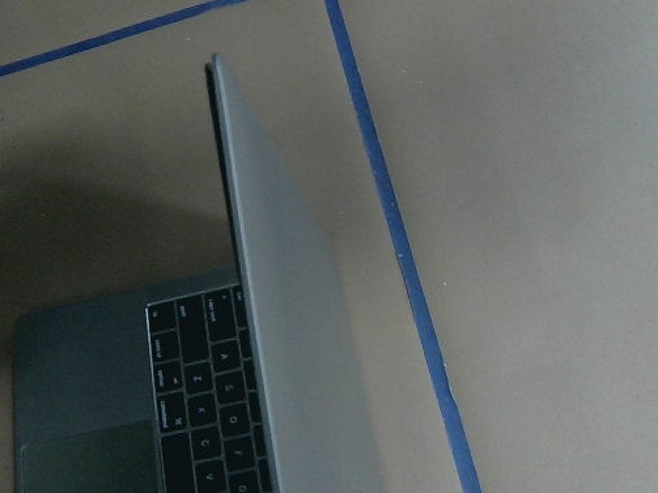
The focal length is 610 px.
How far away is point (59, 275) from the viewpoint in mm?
410

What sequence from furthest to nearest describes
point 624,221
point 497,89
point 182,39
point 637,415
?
point 182,39 → point 497,89 → point 624,221 → point 637,415

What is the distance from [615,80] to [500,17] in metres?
0.089

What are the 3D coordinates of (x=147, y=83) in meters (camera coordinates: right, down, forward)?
(-0.136, -0.122, 0.450)

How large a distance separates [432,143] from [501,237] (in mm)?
78

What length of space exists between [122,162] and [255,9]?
0.501 feet

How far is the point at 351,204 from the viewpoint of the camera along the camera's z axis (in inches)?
15.63

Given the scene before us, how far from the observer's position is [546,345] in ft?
1.159

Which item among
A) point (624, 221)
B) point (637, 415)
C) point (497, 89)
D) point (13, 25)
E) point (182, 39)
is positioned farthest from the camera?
point (13, 25)

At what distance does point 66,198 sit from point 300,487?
0.312 m

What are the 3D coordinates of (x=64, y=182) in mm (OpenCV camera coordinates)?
(-190, -46, 433)

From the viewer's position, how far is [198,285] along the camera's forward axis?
0.385 m

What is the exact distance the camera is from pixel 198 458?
347 millimetres

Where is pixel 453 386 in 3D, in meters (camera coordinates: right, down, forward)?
(0.071, 0.081, 0.353)

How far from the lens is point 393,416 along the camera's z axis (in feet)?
1.152

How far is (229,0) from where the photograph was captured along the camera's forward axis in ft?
1.516

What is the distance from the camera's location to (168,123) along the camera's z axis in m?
0.437

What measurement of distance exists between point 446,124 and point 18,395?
1.075 ft

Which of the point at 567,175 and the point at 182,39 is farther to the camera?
the point at 182,39

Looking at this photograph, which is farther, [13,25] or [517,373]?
[13,25]

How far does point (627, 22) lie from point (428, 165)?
16.7 cm

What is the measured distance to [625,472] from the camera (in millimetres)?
327

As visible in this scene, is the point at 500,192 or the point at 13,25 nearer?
the point at 500,192
